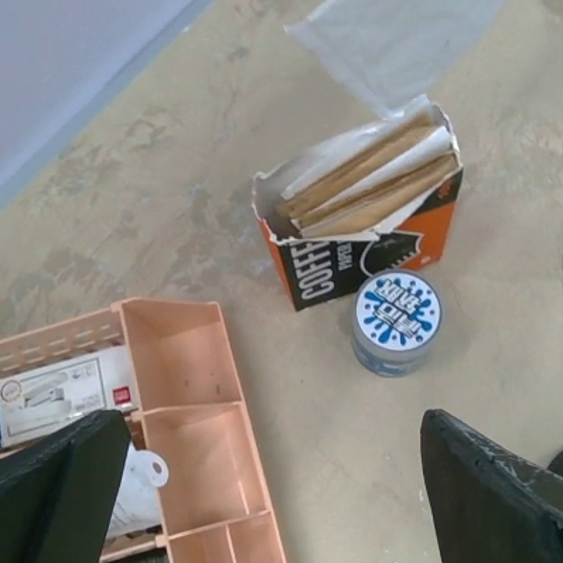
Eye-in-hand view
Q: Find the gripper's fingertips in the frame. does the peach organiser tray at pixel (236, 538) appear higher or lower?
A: lower
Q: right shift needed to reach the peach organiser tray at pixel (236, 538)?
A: nope
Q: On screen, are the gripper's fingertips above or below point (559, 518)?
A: above
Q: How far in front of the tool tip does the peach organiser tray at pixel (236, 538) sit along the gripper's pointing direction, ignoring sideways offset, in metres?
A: around 0.064 m
